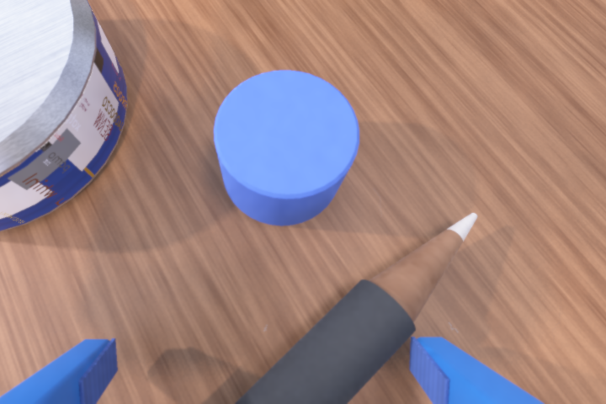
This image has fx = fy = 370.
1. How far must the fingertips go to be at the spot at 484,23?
Something like 14.4 centimeters.
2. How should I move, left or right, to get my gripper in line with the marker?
I'd say right.
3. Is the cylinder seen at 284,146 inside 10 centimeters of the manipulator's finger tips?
yes
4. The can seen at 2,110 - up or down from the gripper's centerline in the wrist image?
Up.
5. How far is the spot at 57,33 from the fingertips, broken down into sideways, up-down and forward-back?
Approximately 5.4 centimeters to the left, 8.1 centimeters up and 1.3 centimeters forward.
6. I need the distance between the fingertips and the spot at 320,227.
About 4.1 centimeters.
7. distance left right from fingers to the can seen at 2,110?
Something like 6.3 centimeters to the left.
